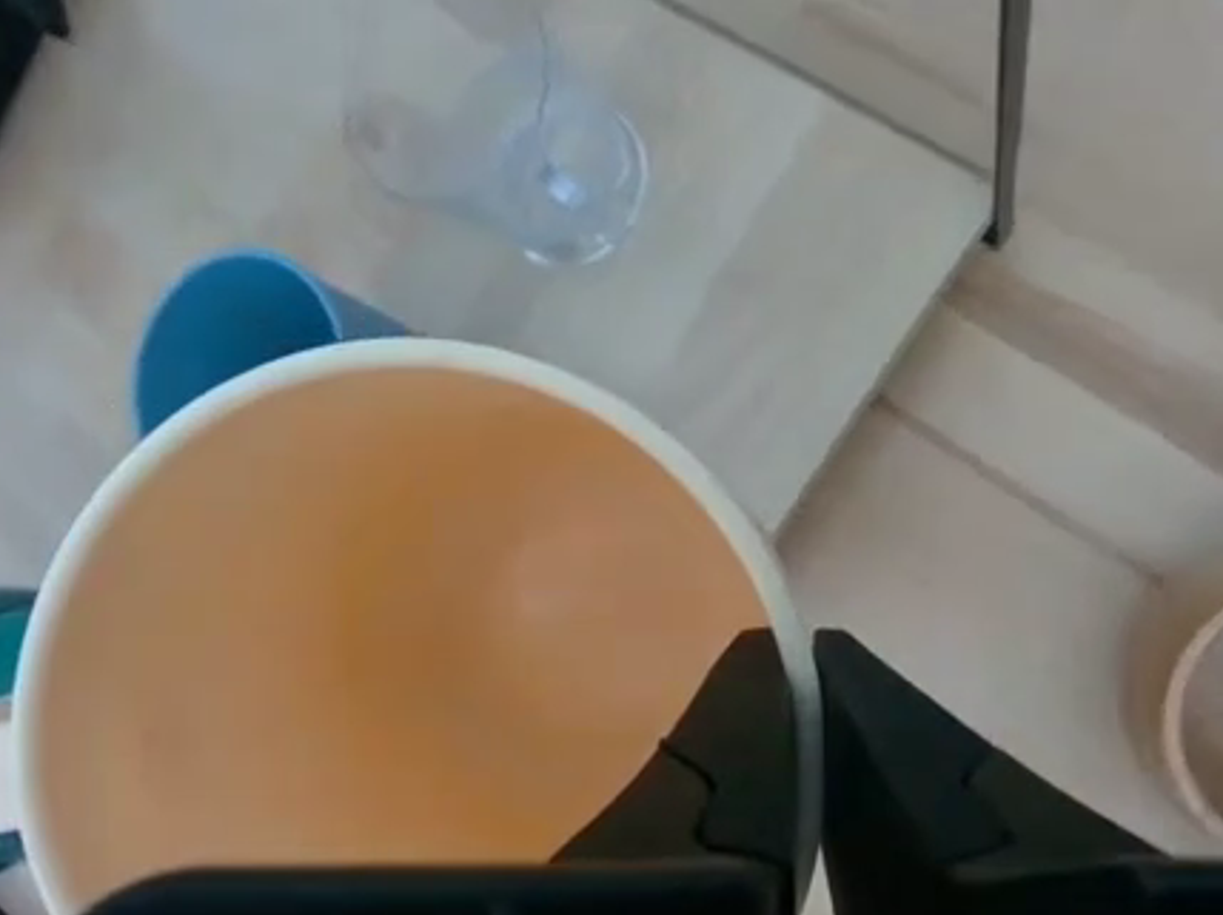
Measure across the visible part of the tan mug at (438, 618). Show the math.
Real span ≈ 8.4 cm
Endpoints: (23, 647), (785, 594)
Apparent span = sqrt((785 - 23)^2 + (647 - 594)^2) = 764 px
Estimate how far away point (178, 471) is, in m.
0.10
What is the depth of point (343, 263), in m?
0.44
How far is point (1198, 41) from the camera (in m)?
0.33
